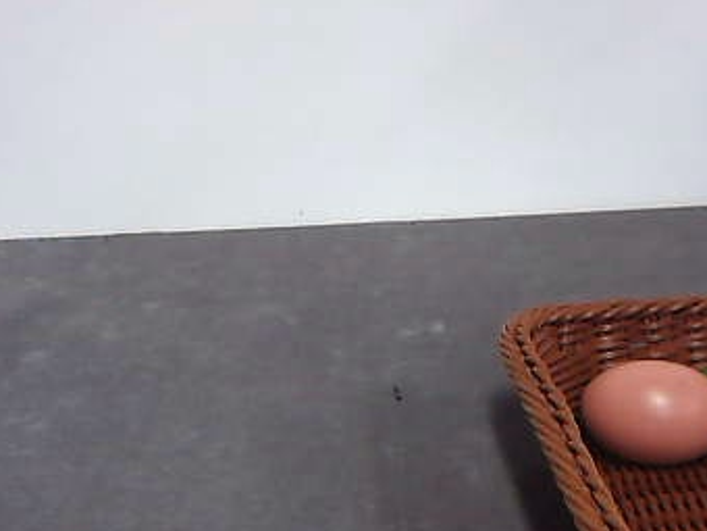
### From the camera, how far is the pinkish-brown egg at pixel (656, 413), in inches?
16.0 in, roughly.

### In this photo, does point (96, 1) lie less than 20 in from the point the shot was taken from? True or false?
False

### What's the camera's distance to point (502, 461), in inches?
Roughly 17.8 in.

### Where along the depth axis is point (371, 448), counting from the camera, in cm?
47.0 cm, roughly.

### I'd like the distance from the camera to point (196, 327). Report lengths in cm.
I'd say 62.3 cm.

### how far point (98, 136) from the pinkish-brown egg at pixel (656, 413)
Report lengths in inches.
approx 20.3 in

